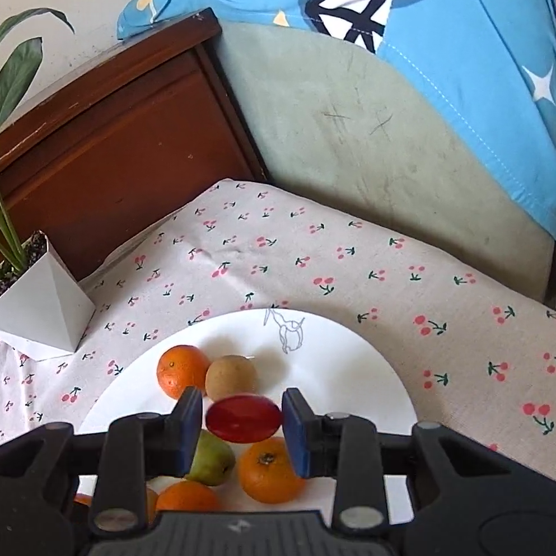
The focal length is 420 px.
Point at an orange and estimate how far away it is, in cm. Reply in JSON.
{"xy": [182, 366], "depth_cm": 22.6}
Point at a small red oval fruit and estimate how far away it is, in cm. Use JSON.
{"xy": [238, 419], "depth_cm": 13.4}
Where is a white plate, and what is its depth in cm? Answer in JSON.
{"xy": [304, 351], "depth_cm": 22.2}
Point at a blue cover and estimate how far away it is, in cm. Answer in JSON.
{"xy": [462, 14], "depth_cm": 15.0}
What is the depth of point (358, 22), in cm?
20.6
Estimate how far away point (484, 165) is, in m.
0.205
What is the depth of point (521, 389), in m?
0.161
